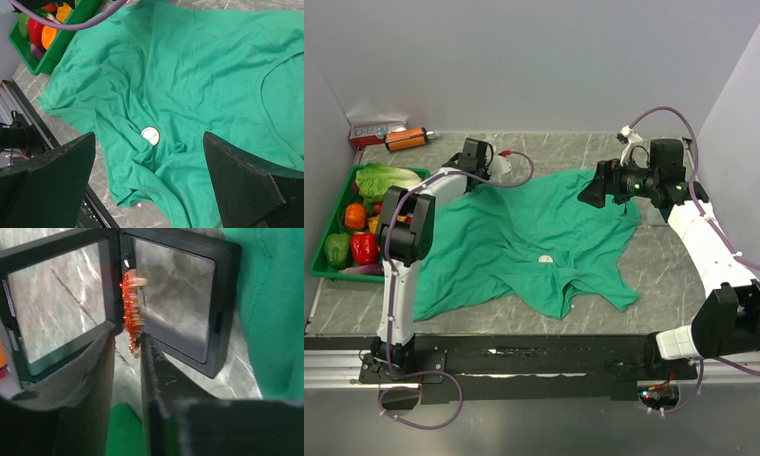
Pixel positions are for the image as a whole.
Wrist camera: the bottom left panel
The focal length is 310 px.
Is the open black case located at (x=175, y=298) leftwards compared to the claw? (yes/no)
no

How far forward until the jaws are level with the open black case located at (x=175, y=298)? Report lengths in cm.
About 2.7 cm.

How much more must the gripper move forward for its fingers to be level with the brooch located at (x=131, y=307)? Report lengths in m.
0.011 m.

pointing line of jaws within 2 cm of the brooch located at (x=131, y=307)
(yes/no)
yes

